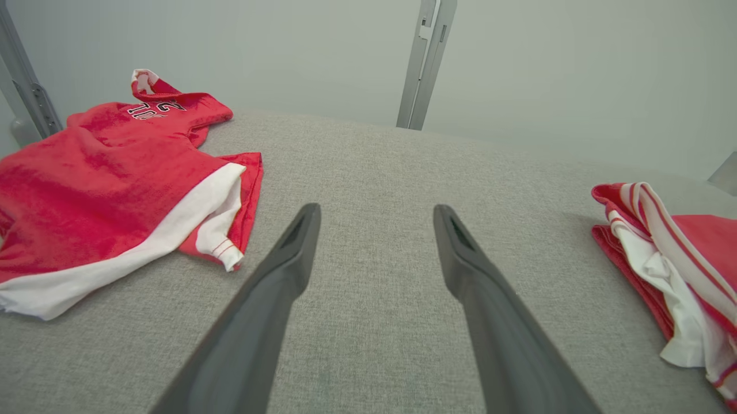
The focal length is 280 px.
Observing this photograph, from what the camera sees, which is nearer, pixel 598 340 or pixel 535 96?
pixel 598 340

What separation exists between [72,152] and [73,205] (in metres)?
0.06

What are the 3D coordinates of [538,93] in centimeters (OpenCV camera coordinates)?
(43.3, -26.6, 70.9)

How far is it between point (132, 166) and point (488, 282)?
0.24 metres

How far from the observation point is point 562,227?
0.28 metres

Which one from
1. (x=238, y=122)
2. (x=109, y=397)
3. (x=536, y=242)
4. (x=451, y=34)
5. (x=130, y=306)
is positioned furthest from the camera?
(x=451, y=34)

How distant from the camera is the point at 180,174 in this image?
0.20 meters

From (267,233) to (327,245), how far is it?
50 millimetres

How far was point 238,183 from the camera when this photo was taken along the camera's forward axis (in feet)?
0.78

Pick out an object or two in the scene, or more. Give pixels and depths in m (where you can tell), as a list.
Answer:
- jersey [116,173]: 0.190 m
- folded garment [691,241]

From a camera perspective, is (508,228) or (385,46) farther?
(385,46)

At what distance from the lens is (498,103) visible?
727 millimetres

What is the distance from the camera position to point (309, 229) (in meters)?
0.09

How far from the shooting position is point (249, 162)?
283 mm

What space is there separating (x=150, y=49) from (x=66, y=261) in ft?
2.45

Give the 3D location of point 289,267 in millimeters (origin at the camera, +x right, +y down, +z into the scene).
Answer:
(-22, 20, 78)

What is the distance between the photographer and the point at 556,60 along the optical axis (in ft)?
2.17

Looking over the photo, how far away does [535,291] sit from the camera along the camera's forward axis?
216 mm
